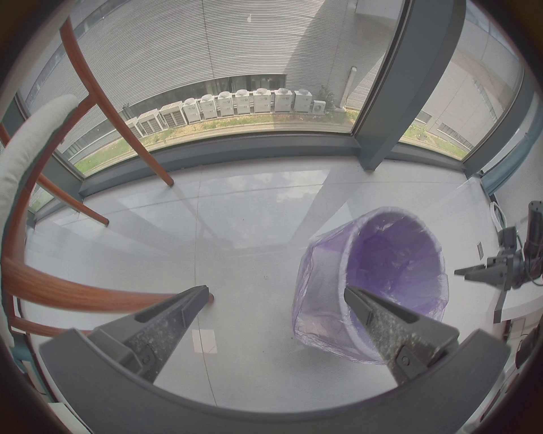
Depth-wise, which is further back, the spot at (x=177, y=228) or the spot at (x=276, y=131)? The spot at (x=276, y=131)
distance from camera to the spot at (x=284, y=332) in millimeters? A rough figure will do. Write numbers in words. Three hundred nineteen millimetres
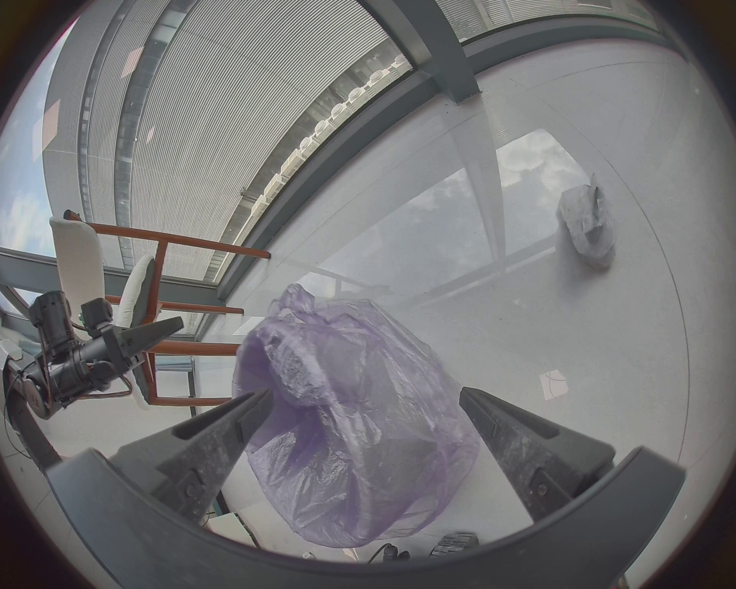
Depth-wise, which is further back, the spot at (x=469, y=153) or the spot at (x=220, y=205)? The spot at (x=220, y=205)
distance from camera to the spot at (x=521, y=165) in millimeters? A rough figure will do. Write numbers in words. Two hundred twenty-eight millimetres
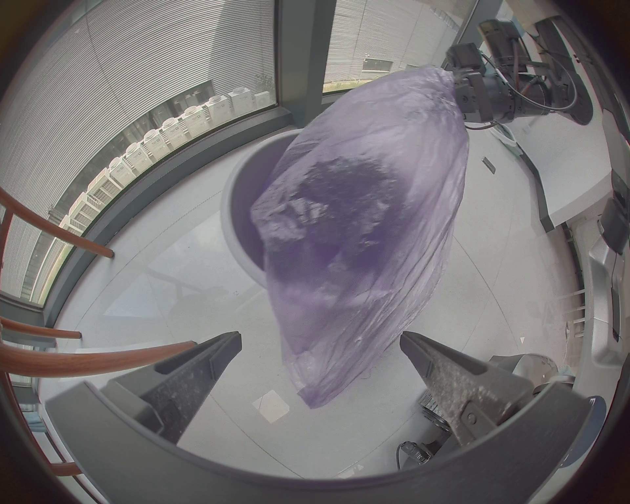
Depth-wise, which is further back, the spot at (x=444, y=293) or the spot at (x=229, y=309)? The spot at (x=444, y=293)
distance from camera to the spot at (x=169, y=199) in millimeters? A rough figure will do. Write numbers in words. Four hundred one millimetres
